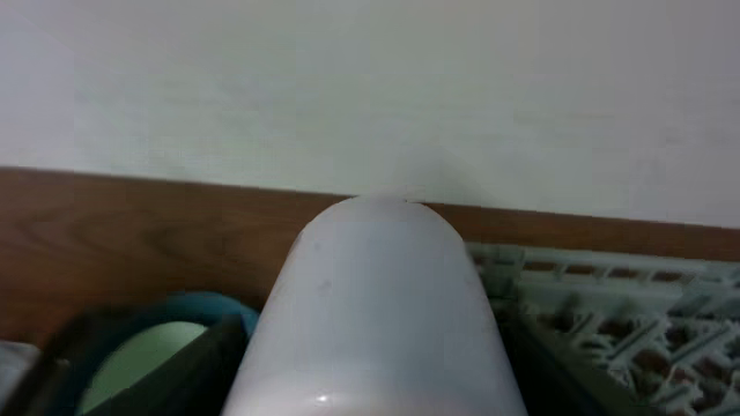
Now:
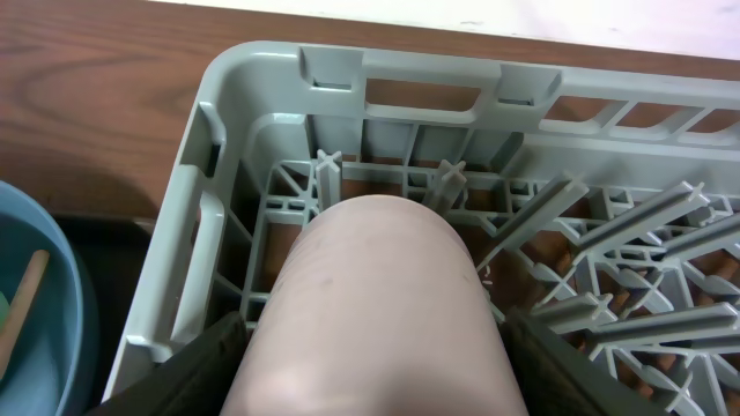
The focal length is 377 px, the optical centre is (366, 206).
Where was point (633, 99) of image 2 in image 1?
[565, 263]
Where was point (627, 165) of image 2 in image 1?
[579, 298]
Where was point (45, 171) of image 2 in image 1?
[235, 294]
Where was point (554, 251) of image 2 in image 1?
hidden
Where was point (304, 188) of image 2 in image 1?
hidden
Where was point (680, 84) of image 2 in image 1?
[588, 256]
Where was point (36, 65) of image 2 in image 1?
[227, 231]
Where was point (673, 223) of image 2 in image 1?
[622, 335]
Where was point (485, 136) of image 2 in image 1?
[491, 279]
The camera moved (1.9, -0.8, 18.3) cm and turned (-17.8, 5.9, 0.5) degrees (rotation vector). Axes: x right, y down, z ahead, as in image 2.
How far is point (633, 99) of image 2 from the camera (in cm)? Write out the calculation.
Same point in image 1: (565, 263)
Lens distortion: small
Corrected for the turn = (565, 263) rotated by (17.8, -5.9, -0.5) degrees = (518, 143)
Disparity in x = 518 - 633 = -115 px
Pixels from centre = 518 - 366 = 152 px
Depth = (focal length * move right - pixels from centre * move ahead) / disparity = (377 * 1.9 - 152 * 18.3) / (-115) = (716.3 - 2781.6) / (-115) = -2065.3 / (-115) = 18.0 cm
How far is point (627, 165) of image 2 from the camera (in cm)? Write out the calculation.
Same point in image 1: (579, 298)
Lens distortion: small
Corrected for the turn = (579, 298) rotated by (17.8, -5.9, -0.5) degrees = (526, 176)
Disparity in x = 526 - 627 = -101 px
Pixels from centre = 526 - 366 = 160 px
Depth = (focal length * move right - pixels from centre * move ahead) / disparity = (377 * 1.9 - 160 * 18.3) / (-101) = (716.3 - 2928) / (-101) = -2211.7 / (-101) = 21.9 cm
